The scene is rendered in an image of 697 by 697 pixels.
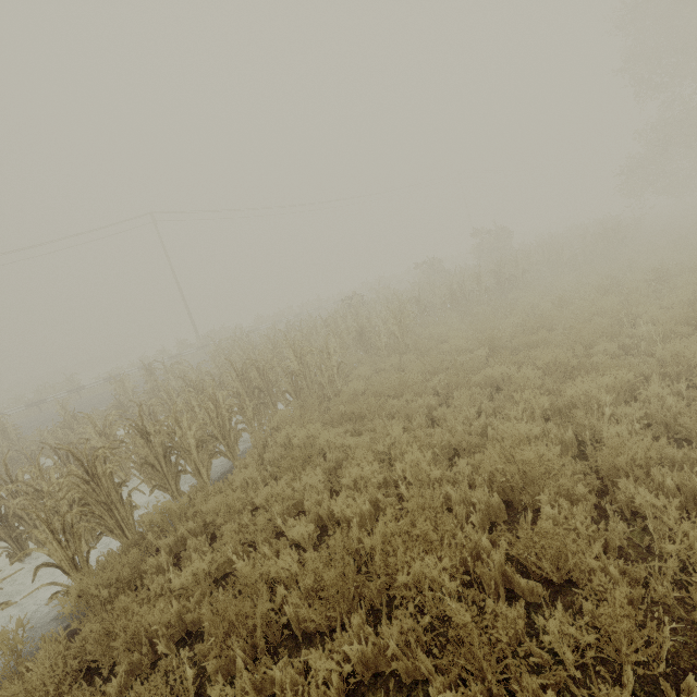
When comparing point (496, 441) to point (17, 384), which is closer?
point (496, 441)

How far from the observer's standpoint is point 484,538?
336cm

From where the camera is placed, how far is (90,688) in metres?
3.13

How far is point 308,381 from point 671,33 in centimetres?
3000

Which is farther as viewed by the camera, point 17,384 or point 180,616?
point 17,384

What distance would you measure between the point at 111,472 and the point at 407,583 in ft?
16.4

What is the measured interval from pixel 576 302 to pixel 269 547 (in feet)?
36.0

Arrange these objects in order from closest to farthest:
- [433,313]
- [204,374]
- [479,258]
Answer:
[204,374], [433,313], [479,258]

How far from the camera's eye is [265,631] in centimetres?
328

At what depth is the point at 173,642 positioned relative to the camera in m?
3.68

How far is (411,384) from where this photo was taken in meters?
7.69

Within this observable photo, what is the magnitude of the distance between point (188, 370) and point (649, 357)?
14054 millimetres

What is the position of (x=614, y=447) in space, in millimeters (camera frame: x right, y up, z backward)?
(3134, -1160, -4102)

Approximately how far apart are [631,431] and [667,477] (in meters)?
1.08

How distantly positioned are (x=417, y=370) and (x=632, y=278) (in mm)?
8075

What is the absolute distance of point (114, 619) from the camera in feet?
11.5

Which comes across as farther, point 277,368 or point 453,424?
point 277,368

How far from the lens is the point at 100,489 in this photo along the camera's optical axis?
538cm

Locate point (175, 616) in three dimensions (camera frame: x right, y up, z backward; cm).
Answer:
(-182, -283, -368)

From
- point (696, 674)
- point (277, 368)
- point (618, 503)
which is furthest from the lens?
point (277, 368)

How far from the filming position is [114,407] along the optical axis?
1299 centimetres

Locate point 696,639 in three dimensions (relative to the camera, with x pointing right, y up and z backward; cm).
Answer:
(251, -210, -251)

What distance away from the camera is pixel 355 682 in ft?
9.39
